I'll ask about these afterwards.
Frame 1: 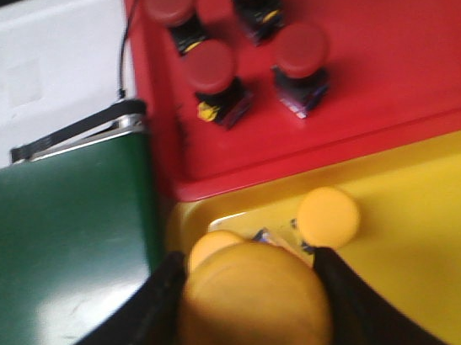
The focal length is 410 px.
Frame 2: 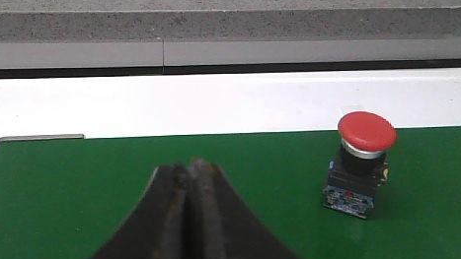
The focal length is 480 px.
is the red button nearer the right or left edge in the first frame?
right
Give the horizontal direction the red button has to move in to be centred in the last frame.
left
